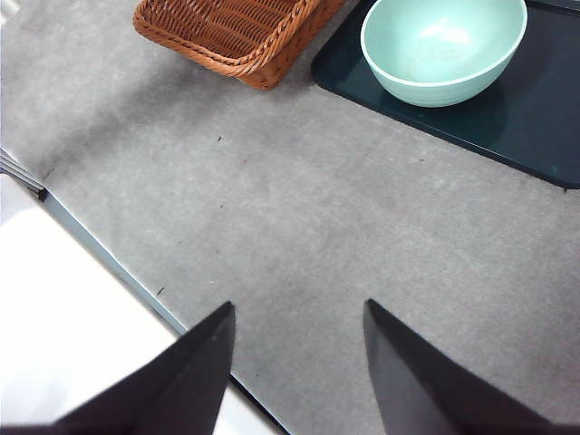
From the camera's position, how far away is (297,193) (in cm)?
35.6

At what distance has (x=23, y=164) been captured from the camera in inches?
18.97

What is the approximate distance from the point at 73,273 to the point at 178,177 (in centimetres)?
13.5

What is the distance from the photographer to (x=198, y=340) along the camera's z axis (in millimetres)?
96

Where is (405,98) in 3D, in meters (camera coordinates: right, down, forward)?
(0.089, -0.097, 0.336)

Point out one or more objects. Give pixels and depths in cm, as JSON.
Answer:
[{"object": "desk", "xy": [299, 207], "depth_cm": 34.9}, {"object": "bowl", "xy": [442, 50], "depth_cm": 37.0}]

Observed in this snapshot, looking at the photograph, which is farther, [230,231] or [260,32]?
[260,32]

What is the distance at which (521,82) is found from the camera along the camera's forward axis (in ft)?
1.10

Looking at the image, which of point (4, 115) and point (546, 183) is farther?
point (4, 115)

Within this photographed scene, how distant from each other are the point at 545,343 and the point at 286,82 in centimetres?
31.4

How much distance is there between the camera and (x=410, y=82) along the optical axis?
1.013 ft

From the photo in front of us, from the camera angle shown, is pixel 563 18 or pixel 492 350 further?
pixel 563 18

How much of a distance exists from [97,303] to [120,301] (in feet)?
0.08

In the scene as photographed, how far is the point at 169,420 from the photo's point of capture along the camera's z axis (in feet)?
0.25

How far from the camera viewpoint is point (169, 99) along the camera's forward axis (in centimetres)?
45.4

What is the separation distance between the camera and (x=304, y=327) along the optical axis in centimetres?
30.8

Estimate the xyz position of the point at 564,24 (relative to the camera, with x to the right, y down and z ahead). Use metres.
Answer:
(0.227, -0.163, 0.346)

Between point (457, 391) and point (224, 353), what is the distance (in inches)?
2.31
